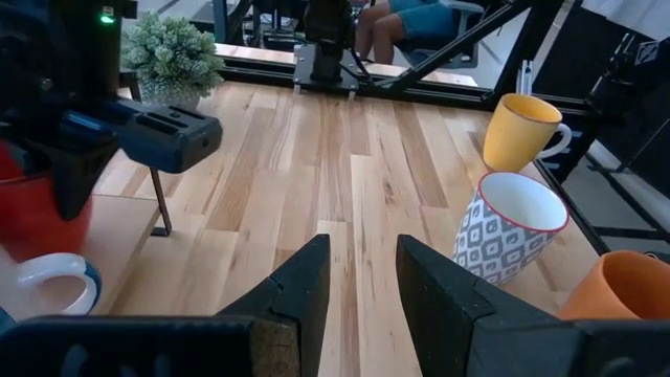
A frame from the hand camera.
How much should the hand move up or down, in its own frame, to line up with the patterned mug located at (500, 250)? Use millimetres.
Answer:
It's 106 mm down.
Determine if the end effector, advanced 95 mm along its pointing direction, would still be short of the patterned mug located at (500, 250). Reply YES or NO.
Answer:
YES
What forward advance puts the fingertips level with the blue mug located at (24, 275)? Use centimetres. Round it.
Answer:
Close to 5 cm.
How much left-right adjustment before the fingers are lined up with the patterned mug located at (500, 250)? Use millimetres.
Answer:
144 mm right, approximately.
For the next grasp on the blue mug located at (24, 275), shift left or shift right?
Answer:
I'm going with left.
